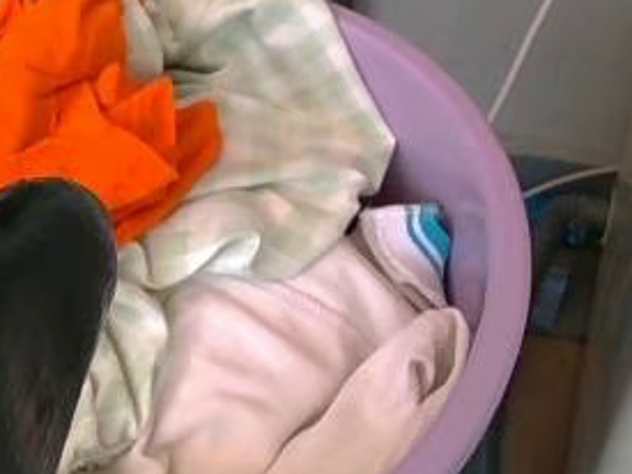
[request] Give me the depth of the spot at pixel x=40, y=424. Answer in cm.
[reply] ~8.6 centimeters.
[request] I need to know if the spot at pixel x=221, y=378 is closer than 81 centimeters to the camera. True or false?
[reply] True.
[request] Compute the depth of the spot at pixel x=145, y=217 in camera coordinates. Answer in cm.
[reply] ~36.9 centimeters.
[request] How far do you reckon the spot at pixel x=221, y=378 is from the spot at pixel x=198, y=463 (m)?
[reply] ~0.034 meters.
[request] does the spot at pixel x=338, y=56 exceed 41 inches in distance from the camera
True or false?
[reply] False.
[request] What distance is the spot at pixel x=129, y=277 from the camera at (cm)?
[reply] ~36.5 centimeters.
